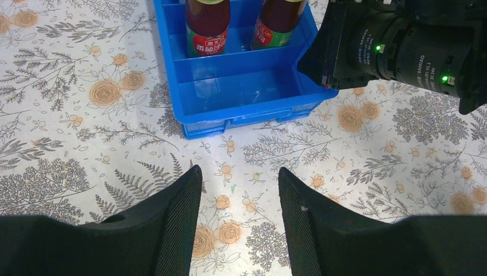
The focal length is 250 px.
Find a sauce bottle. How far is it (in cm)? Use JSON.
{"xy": [281, 11], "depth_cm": 28.4}
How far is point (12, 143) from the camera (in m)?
0.304
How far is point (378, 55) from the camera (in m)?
0.214
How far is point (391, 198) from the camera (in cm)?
36.7
